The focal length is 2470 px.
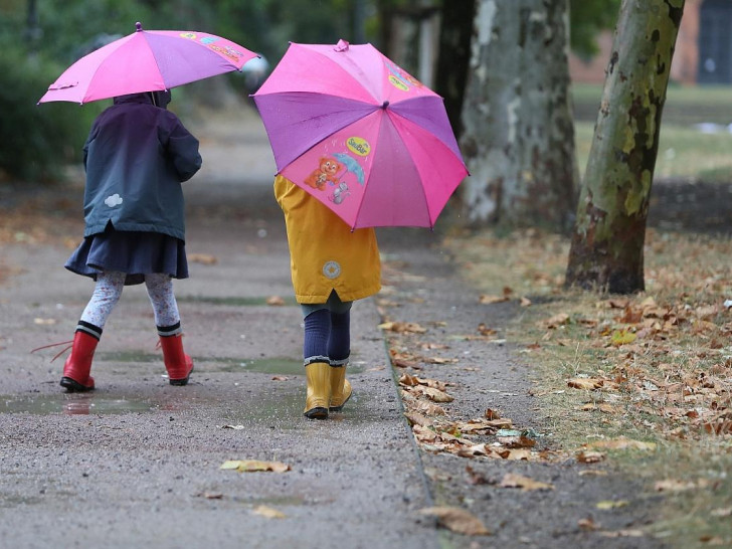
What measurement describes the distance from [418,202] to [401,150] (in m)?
0.25

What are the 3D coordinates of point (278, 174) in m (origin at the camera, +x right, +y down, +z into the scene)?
(-0.38, -0.43, 10.73)

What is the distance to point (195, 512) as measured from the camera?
8.57 m

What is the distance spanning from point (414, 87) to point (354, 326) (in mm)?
5755

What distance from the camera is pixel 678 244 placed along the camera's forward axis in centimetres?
2373

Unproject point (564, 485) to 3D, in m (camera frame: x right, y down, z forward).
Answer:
(0.74, 0.78, 9.16)

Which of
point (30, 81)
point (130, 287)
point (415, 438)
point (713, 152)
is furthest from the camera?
point (713, 152)

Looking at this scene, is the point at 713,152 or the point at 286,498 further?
the point at 713,152

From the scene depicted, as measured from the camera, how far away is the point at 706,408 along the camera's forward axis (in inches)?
445

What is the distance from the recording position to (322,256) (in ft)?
36.8

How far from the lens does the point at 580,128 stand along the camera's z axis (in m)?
71.7

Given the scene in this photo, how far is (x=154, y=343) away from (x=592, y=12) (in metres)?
50.3

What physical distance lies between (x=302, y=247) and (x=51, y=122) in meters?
29.1

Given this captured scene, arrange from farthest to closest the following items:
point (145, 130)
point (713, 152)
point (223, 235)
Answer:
point (713, 152)
point (223, 235)
point (145, 130)

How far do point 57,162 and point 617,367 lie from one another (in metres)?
27.8

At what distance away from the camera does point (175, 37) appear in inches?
493

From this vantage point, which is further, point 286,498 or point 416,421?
point 416,421

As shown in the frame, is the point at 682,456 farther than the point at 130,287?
No

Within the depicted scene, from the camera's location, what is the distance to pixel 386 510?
28.0 ft

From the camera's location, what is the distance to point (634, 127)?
17.5 metres

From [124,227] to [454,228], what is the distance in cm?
1666

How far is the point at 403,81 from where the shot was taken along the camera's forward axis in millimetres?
11266

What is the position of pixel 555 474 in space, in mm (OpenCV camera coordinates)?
(726, 764, 9453)
